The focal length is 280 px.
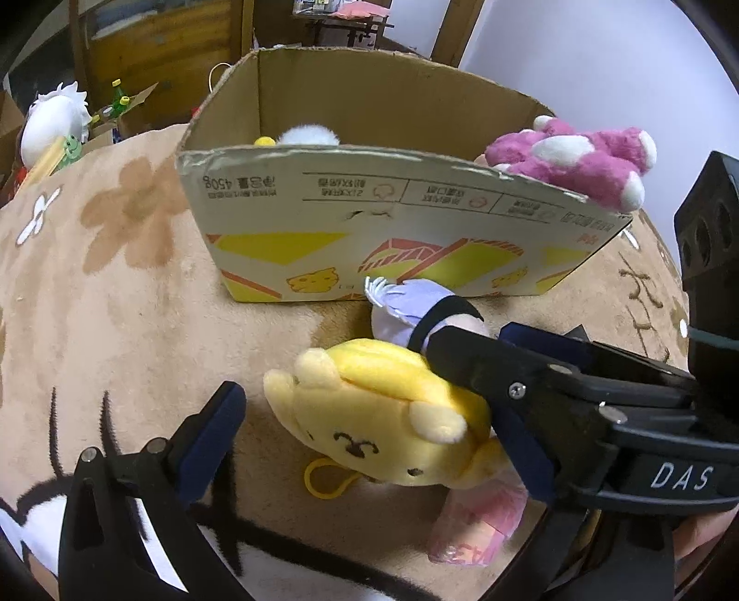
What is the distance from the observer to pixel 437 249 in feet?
0.44

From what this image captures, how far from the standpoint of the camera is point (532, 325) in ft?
0.64

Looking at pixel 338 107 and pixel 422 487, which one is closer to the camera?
pixel 422 487

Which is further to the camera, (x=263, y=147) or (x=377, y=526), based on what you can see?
(x=377, y=526)

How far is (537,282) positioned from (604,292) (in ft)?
0.46

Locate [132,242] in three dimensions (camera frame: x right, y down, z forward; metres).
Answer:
(-0.184, -0.047, 0.166)

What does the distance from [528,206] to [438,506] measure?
0.539ft

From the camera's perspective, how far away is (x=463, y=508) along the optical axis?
113mm

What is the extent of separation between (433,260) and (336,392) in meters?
0.08

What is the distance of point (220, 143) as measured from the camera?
0.11 meters

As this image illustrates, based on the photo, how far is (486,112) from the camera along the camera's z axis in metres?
0.19

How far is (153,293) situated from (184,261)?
32 millimetres

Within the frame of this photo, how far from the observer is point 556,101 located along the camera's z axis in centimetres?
102.6

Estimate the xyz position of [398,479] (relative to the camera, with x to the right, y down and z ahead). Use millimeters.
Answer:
(13, 69, 96)

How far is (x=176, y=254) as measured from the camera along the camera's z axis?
17.0 centimetres

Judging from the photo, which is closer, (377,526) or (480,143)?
(377,526)

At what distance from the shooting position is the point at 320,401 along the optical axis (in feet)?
0.34

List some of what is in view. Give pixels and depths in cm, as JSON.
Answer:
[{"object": "yellow bear plush", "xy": [393, 416], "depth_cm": 9.2}, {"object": "tan blanket", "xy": [138, 301], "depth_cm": 14.9}, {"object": "pink-and-white plush", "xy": [577, 162], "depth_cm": 10.4}]
